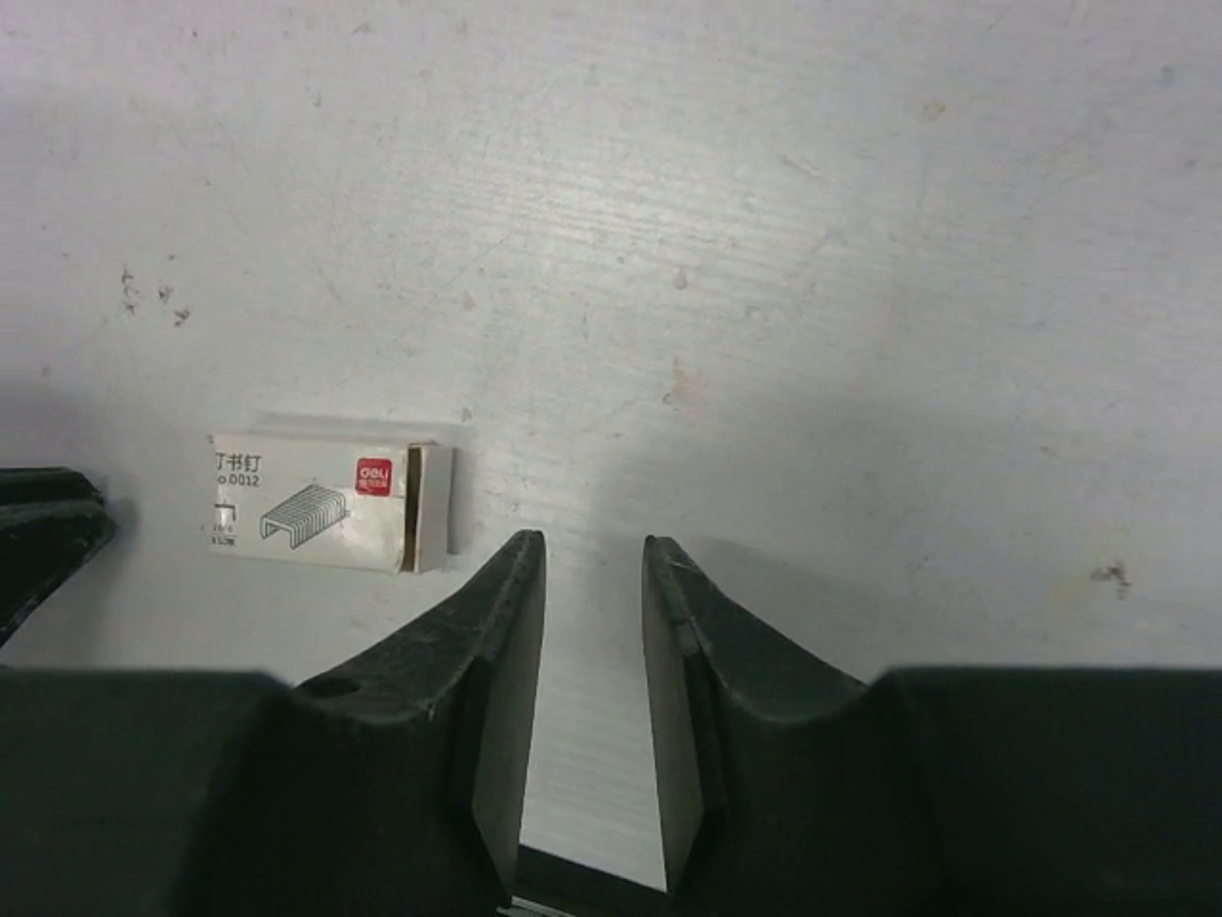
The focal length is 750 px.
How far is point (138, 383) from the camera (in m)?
0.199
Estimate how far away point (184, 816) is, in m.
0.030
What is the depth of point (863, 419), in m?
0.164
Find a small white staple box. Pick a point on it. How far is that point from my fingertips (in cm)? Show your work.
Where the fingertips would meet: at (592, 550), depth ≈ 14.9 cm
Small white staple box: at (363, 505), depth ≈ 17.2 cm
Ahead = object depth − fingertip depth = 17.2 − 14.9 = 2.3 cm
Right of the fingertips ≈ -5.3 cm
Down from the fingertips ≈ -0.7 cm
Straight-line distance = √(ahead² + right² + down²) = √(2.3² + (-5.3)² + (-0.7)²) = 5.8 cm
